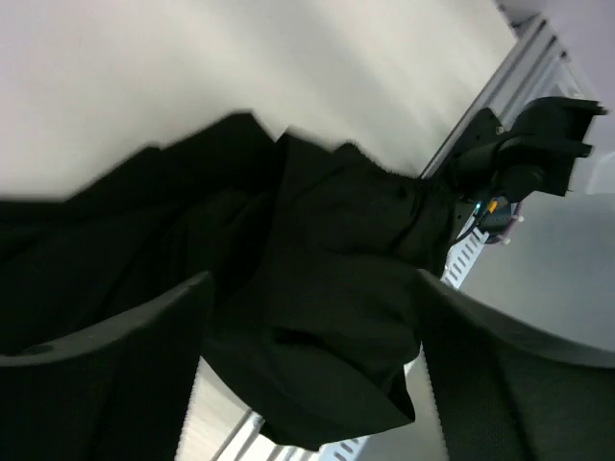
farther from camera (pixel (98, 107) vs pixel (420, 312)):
Pixel (98, 107)
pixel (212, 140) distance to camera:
33 cm
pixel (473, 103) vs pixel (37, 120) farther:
Pixel (473, 103)
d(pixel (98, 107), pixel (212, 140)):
9 cm
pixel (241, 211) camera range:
32 cm
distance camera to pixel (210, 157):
33 cm
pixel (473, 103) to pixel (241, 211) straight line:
36 cm
